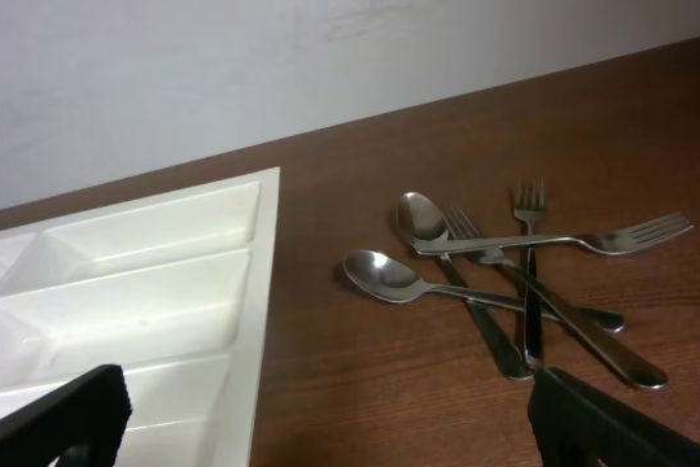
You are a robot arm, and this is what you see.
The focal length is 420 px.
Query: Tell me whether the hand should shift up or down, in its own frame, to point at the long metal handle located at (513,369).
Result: down
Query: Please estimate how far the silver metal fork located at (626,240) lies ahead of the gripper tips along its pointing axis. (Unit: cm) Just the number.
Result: 21.5
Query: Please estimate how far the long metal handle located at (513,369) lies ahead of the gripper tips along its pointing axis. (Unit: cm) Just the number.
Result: 12.7
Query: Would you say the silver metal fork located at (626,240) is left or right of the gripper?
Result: right
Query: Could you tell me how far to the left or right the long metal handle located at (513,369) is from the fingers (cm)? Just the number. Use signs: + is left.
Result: -11.5
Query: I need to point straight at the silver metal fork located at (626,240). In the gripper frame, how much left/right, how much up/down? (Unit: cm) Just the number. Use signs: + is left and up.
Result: -22.8, -6.6
